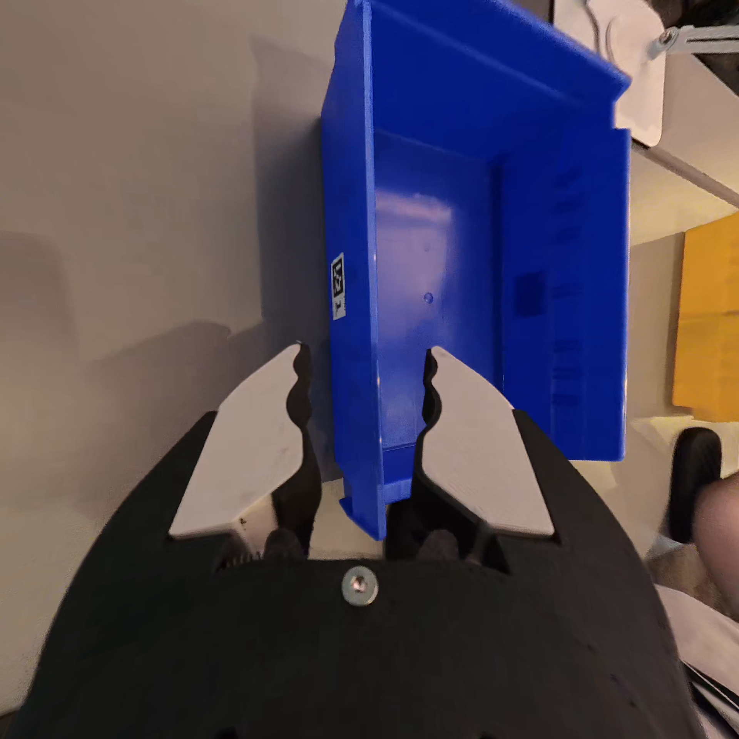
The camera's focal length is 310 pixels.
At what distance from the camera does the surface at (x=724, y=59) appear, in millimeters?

1914 mm

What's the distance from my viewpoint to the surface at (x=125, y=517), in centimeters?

6.4 cm

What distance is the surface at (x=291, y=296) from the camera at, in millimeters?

227 mm

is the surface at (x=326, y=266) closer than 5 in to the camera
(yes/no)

no

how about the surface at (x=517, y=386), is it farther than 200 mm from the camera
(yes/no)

yes

